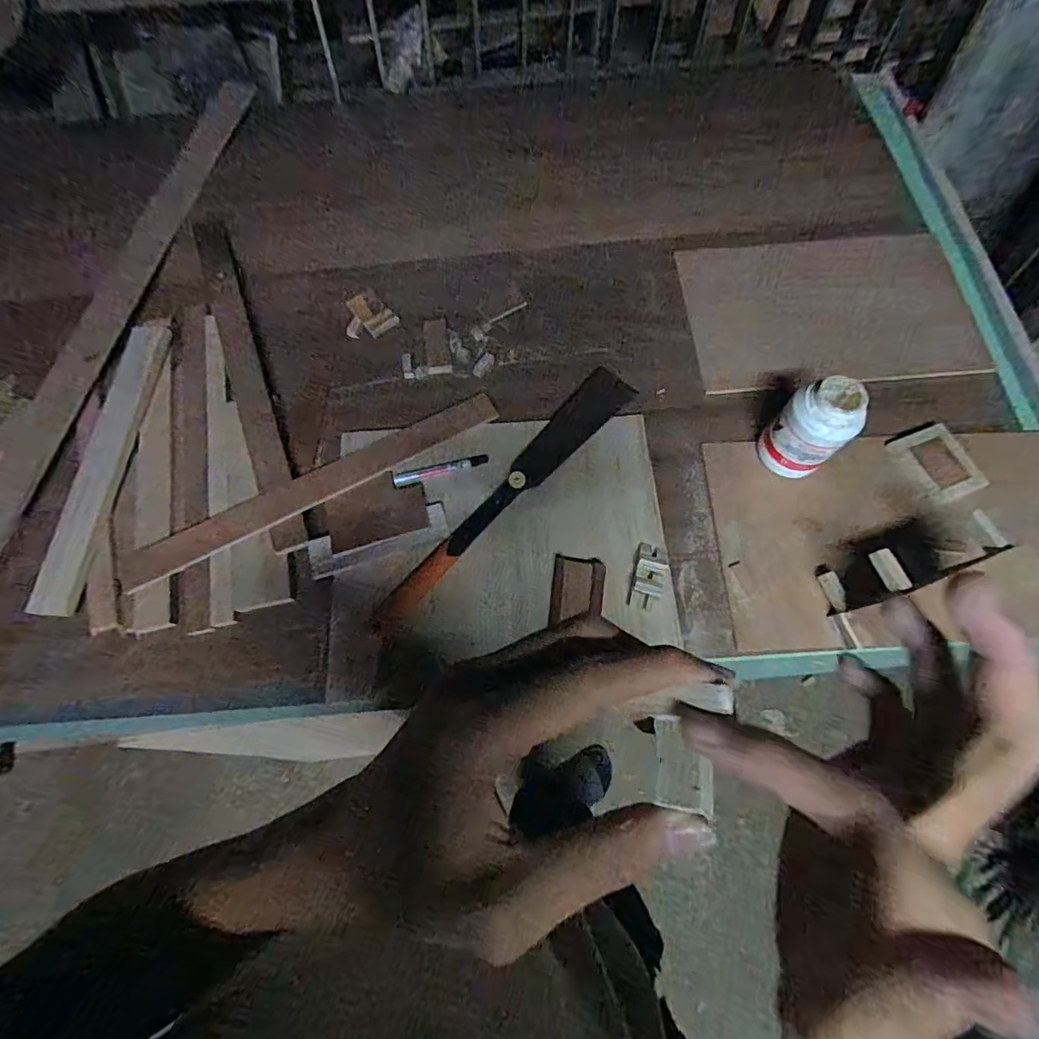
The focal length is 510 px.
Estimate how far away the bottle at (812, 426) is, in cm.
73.8
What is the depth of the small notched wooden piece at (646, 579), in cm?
73.1
